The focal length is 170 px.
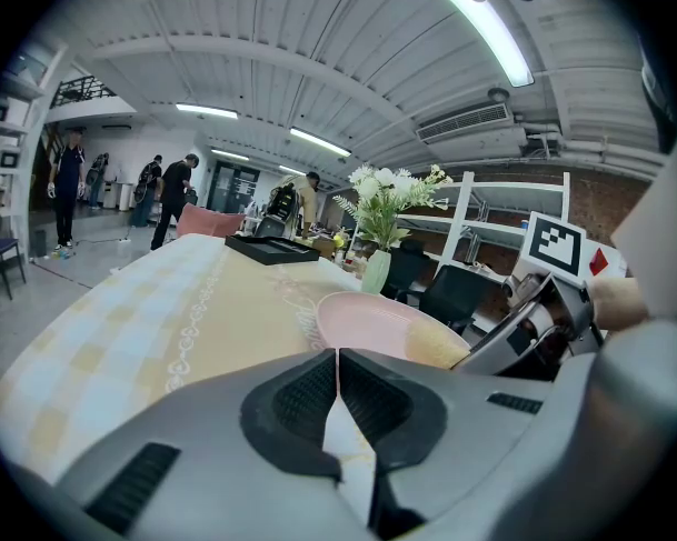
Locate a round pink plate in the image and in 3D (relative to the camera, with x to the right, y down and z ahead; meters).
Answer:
(375, 324), at (0.064, 0.095, 0.282)

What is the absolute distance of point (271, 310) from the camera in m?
0.238

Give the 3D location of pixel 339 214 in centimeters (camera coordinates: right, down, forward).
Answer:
(3.3, -151.4, 443.0)

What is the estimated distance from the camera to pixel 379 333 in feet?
0.847

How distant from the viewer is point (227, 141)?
3.541 metres

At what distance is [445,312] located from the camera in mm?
1208

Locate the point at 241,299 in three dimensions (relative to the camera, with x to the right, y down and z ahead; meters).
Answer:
(-0.149, 0.045, 0.237)

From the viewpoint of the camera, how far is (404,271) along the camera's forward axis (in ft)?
5.810

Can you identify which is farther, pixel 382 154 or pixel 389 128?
pixel 382 154

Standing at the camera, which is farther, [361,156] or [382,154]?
[361,156]

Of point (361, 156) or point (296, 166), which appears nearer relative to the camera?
point (361, 156)

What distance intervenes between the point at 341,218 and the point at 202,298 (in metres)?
4.355

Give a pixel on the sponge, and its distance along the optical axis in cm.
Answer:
[438,342], 15.2 cm

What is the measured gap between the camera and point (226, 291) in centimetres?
24.0

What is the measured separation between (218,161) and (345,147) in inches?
154.64

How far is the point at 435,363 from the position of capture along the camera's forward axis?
14.1cm

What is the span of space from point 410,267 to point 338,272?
1.377 metres

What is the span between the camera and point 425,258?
1.652 m

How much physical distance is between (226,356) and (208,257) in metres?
0.325
